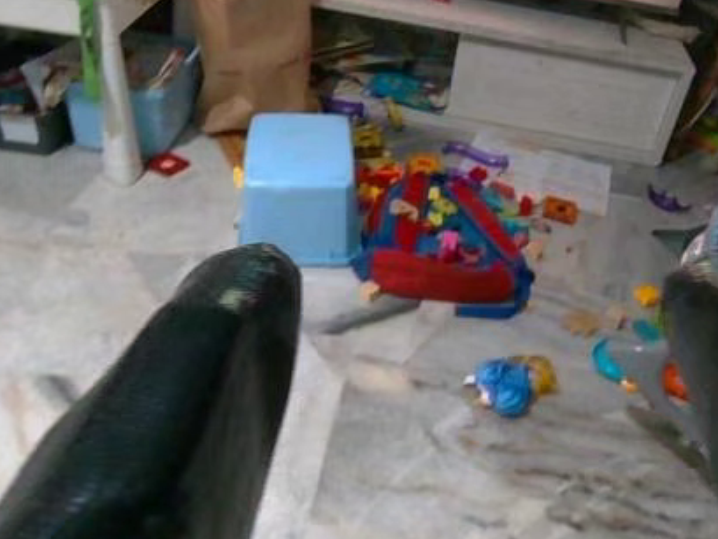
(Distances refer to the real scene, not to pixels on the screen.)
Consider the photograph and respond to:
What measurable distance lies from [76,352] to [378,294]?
497 mm

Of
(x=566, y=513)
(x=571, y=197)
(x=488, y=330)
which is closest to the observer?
(x=566, y=513)

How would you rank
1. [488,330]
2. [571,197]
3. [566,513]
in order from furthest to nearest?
1. [571,197]
2. [488,330]
3. [566,513]

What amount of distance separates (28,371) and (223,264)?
3.758ft

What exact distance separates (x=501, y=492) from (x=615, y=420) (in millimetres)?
241

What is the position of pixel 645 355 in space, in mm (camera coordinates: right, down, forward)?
(455, 137, 1094)

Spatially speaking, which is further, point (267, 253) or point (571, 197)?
point (571, 197)

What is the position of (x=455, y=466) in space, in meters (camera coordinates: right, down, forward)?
(0.141, 0.283, 1.028)

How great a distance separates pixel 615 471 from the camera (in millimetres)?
1033

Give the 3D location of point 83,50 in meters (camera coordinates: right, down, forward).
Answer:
(-0.489, -0.393, 1.300)

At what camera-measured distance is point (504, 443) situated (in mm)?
1060

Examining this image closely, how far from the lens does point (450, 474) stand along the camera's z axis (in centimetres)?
101.4

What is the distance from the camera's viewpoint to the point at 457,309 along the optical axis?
4.175 feet

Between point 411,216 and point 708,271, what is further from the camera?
point 411,216

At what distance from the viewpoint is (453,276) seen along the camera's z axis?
1.264 m

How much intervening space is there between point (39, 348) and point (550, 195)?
40.96 inches

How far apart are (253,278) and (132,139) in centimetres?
146.7

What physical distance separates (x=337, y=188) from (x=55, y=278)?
0.509 metres

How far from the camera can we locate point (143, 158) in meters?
1.551

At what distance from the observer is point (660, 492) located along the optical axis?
1.009 m

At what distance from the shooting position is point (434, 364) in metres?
1.173

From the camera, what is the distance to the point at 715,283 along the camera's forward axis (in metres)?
0.084
